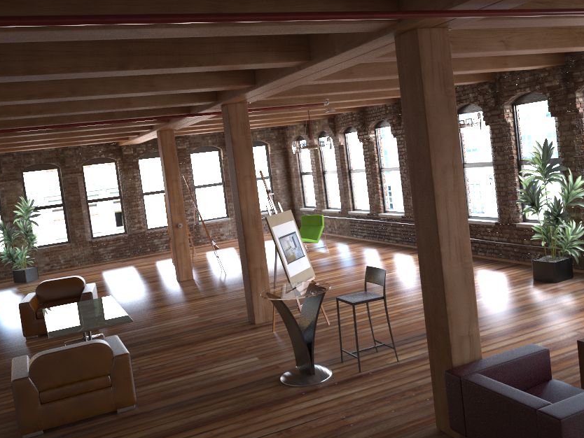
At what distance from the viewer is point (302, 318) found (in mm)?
6541

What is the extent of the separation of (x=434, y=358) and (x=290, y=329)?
1.97m

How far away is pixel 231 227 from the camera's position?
18210mm

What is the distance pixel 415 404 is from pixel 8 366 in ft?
18.1

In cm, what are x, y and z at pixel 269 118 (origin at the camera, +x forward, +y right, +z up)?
(1335, -49, 217)

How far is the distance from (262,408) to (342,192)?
34.7 feet

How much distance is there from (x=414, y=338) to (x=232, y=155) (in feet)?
11.3

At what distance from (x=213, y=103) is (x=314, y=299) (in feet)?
11.4

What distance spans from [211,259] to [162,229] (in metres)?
2.87

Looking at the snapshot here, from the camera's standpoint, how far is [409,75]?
4534 mm

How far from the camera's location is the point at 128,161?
664 inches

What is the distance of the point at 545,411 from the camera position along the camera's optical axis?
3696mm

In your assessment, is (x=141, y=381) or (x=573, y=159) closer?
(x=141, y=381)

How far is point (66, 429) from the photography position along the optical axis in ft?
19.3

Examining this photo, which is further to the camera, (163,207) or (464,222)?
(163,207)

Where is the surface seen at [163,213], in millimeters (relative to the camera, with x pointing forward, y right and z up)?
(17553, -3613, 153)

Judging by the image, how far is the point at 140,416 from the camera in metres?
5.98

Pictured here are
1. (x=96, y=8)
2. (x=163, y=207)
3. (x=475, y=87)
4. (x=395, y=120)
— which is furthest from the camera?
(x=163, y=207)

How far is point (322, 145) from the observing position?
39.1 feet

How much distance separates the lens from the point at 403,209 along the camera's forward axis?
13759mm

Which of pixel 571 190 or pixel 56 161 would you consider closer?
pixel 571 190

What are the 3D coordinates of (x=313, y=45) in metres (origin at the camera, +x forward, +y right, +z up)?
(5.59, 0.19, 1.58)

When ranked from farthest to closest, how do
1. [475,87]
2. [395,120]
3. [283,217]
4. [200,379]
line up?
[395,120] → [475,87] → [283,217] → [200,379]
